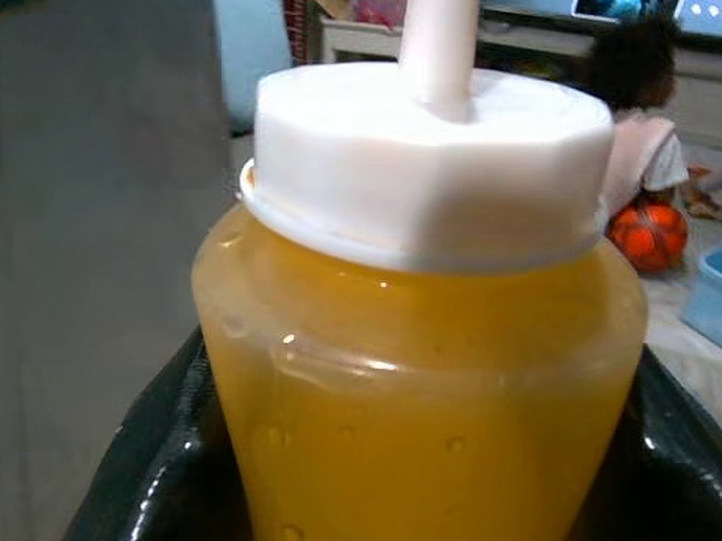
> does the spot at x=29, y=402 sit further than 0.3 metres away from the lens
(Y/N)
Y.
> Distance from the spot at x=270, y=530 to the spot at x=255, y=185? (in meters)
0.038 metres.
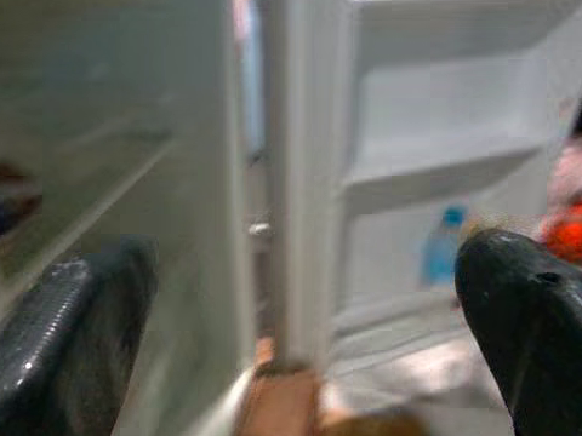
> does the spot at x=287, y=313 sit further than 2 metres away from the lens
(Y/N)
N.
> Distance from the spot at x=286, y=120 to the spot at x=287, y=313? (in meters)
0.319 metres.
